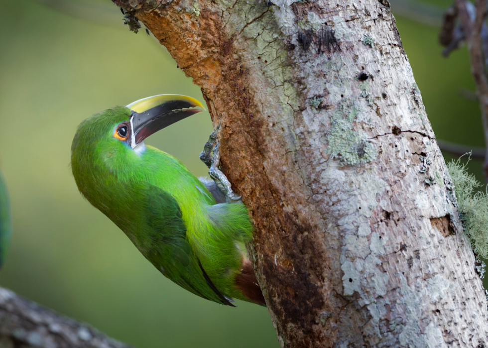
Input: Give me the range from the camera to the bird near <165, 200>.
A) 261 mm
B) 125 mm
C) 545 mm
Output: C
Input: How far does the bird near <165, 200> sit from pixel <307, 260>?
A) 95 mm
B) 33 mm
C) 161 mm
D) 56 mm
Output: C
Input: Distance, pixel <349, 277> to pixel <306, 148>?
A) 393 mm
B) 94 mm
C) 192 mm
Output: B
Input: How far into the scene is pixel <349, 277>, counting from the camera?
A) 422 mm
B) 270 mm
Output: A
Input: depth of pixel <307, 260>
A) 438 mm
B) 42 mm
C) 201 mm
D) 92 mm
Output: A
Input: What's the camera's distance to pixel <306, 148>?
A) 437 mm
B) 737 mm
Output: A
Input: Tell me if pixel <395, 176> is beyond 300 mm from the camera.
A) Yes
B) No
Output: A
